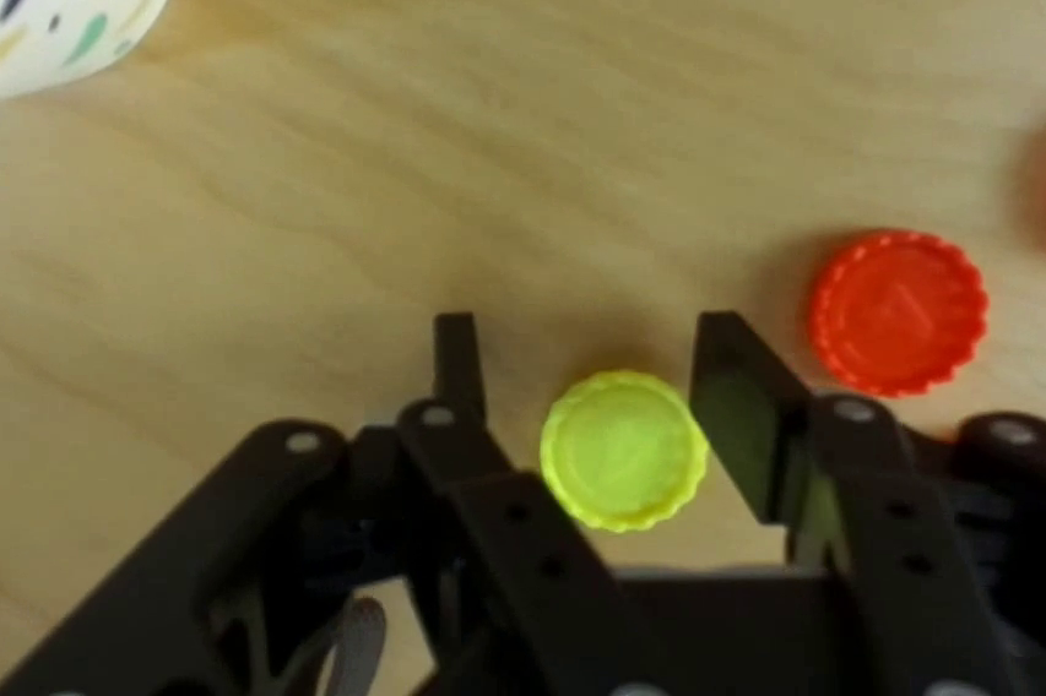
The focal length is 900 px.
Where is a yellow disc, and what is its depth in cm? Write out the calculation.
Pixel: (626, 449)
Opposite edges: (581, 381), (659, 520)
Size in the image = √((659 − 581)² + (520 − 381)²) = 159 px
Physical size ≈ 3.2 cm
Distance from the camera = focal length × physical size ÷ size in the image = 900 × 3.2 ÷ 159 = 18.1 cm
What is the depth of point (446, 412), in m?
0.125
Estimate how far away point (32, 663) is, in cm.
8.3
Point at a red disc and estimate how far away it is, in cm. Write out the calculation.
Pixel: (898, 305)
Opposite edges: (809, 314), (985, 314)
Size in the image = 985 − 809 = 176 px
Physical size ≈ 3.1 cm
Distance from the camera = focal length × physical size ÷ size in the image = 900 × 3.1 ÷ 176 = 15.9 cm
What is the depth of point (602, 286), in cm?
17.1
